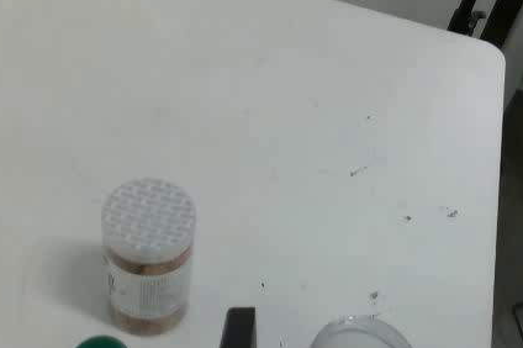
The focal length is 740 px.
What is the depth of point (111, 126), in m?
0.71
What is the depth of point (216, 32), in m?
0.82
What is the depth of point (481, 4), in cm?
106.2
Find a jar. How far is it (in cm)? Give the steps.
Pixel: (148, 215)
Endpoints: (105, 257), (191, 257)
Size in pixels = 191 - 105 = 86 px
True size ≈ 5.9 cm
Distance from the camera = focal length × true size / size in pixels = 740 × 5.9 / 86 = 50.8 cm
